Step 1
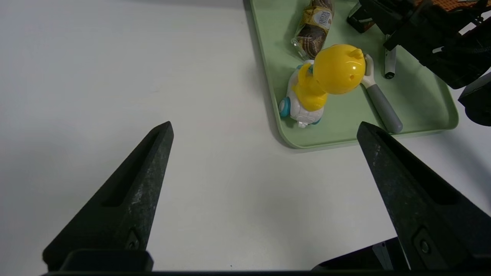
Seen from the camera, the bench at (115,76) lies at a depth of 11.1 in.
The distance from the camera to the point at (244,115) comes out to 12.8 in.
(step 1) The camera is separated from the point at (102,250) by 2.4 in.
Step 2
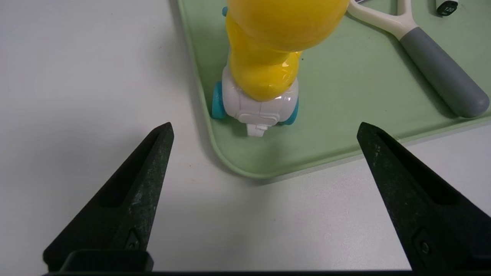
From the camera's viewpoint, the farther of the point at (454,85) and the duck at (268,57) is the point at (454,85).
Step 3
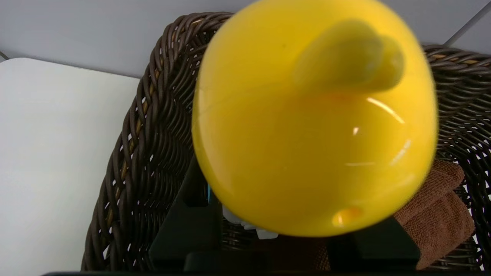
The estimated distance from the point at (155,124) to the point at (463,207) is 7.9 in.
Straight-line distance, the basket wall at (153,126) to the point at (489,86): 9.0 in.
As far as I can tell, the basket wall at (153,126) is 5.5 in from the camera.
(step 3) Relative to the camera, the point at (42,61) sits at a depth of 10.8 in.
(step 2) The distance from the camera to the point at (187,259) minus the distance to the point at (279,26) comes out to 2.4 in.
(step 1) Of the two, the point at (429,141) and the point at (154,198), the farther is the point at (429,141).
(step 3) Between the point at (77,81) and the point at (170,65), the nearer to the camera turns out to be the point at (170,65).
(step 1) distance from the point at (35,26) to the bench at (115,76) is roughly 3.8 in
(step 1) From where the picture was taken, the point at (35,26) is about 10.6 in away.
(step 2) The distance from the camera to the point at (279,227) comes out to 6.5 in.
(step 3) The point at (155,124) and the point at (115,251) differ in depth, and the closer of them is the point at (115,251).
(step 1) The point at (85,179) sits 9.7 in from the camera.
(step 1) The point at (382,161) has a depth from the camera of 3.9 in.
